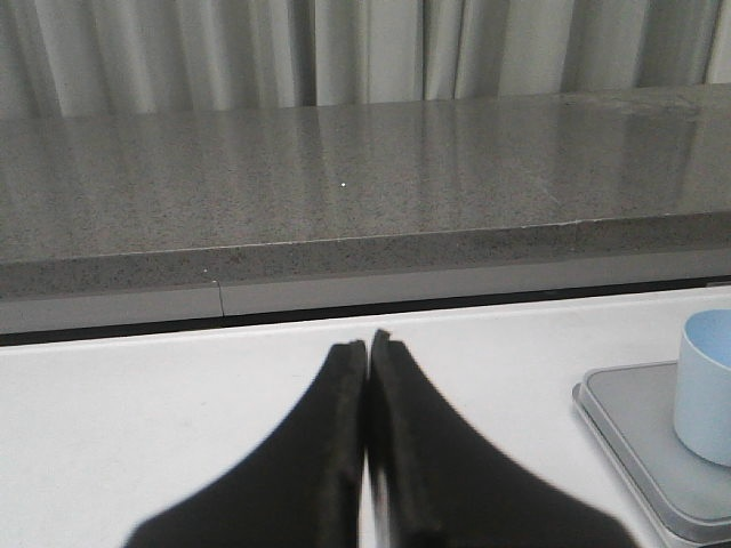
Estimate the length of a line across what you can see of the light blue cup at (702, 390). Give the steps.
Real size ≈ 9.3 cm
Endpoints: (702, 312), (702, 456)
Apparent size = 456 - 312 = 144 px
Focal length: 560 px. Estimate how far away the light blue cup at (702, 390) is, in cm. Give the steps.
Depth = focal length · real size / apparent size = 560 · 9.3 / 144 = 36.2 cm
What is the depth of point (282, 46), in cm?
106.4
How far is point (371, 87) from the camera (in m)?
1.120
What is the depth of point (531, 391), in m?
0.488
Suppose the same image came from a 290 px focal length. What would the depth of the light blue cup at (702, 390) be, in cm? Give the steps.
Depth = focal length · real size / apparent size = 290 · 9.3 / 144 = 18.7 cm
